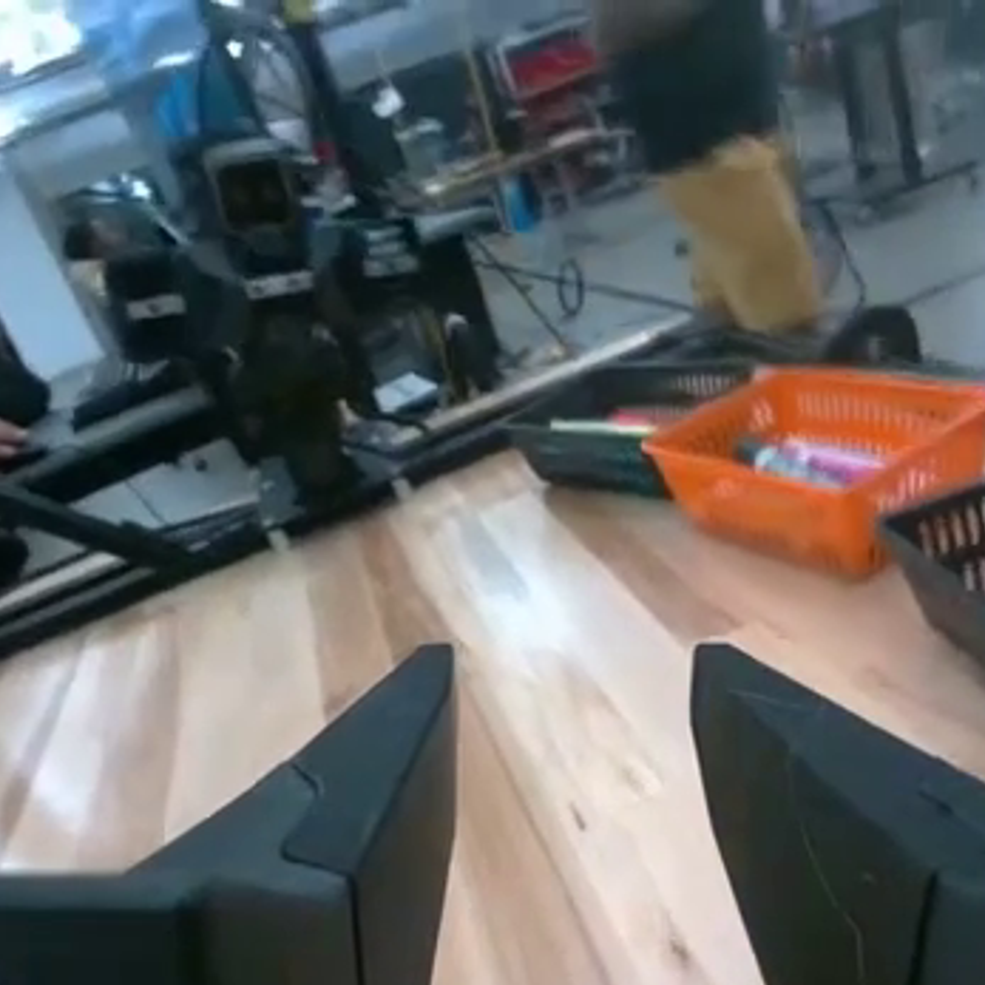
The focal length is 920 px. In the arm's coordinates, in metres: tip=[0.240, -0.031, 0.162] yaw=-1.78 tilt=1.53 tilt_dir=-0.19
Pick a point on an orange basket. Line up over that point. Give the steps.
Orange basket: at (807, 529)
Spot straight below the gripper: below the image
Error right in the image ≈ 0.102 m
Error up in the image ≈ 0.307 m
Image right, in the arm's axes = (cos(yaw), sin(yaw)) = (cos(-1.78), sin(-1.78)) = (-0.208, -0.978)
Image up, in the arm's axes = (-sin(yaw), cos(yaw)) = (0.978, -0.208)
Move = error right * image right + error up * image up = 0.102 * (-0.208, -0.978) + 0.307 * (0.978, -0.208) = (0.279, -0.164) m
New position = tip + move = (0.240, -0.031) + (0.279, -0.164) = (0.519, -0.195) m
Length of the move = sqrt(0.279^2 + (-0.164)^2) = 0.324 m
Lined up to begin with (within 0.02 m)? 0.324 >= 0.02, so no
